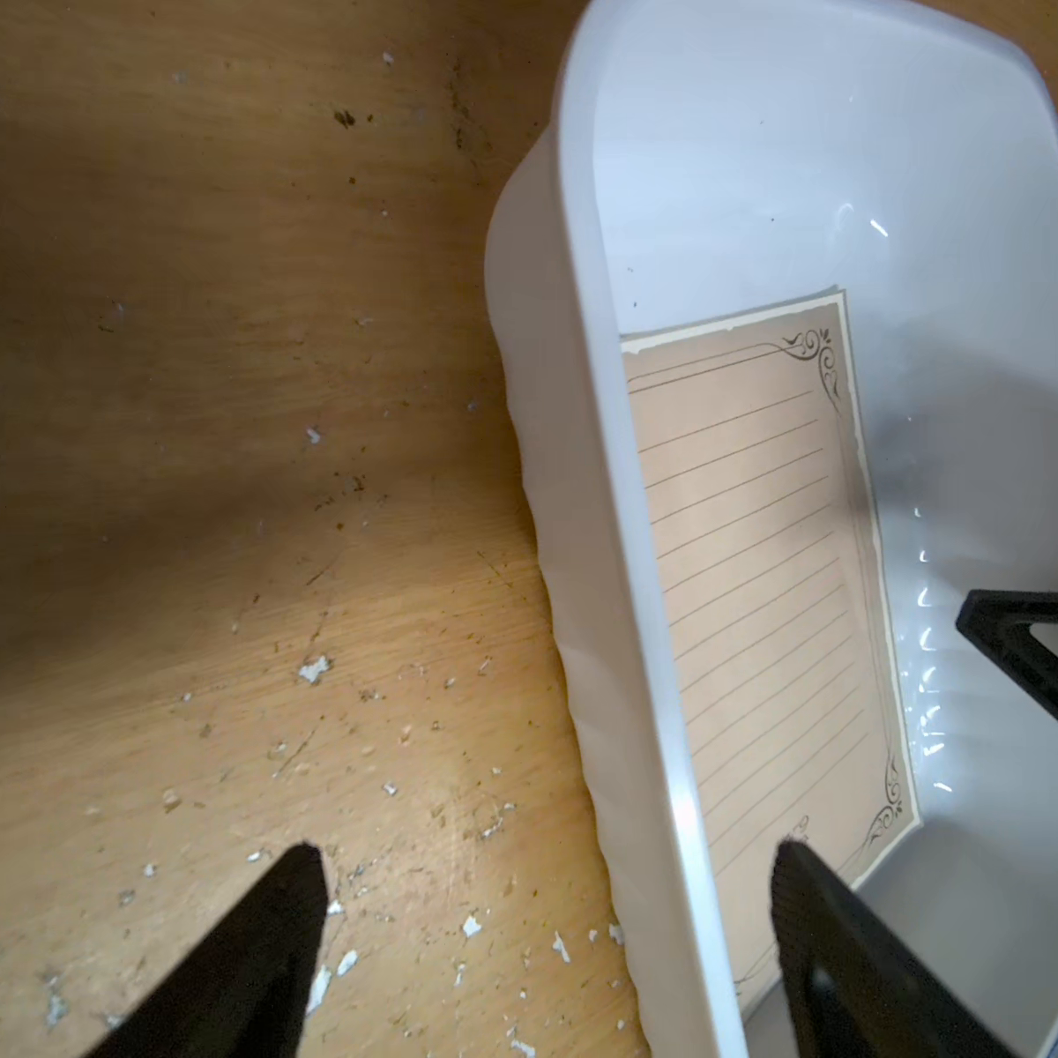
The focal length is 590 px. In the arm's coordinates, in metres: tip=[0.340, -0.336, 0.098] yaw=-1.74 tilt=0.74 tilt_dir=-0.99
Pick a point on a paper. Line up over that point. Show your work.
Paper: at (768, 585)
Spot straight below the gripper: (372, 734)
Offset right in the image ≈ 0.159 m
Offset up in the image ≈ 0.031 m
Image right, in the arm's axes = (cos(yaw), sin(yaw)) = (cos(-1.74), sin(-1.74)) = (-0.168, -0.986)
Image up, in the arm's axes = (-sin(yaw), cos(yaw)) = (0.986, -0.168)
Move = offset right × image right + offset up × image up = 0.159 × (-0.168, -0.986) + 0.031 × (0.986, -0.168) = (0.004, -0.162) m
New position = tip + move = (0.340, -0.336) + (0.004, -0.162) = (0.344, -0.498) m
Distance to move = √(0.004² + (-0.162)²) = 0.162 m
Already lined up (within 0.02 m)? 0.162 ≥ 0.02, so no
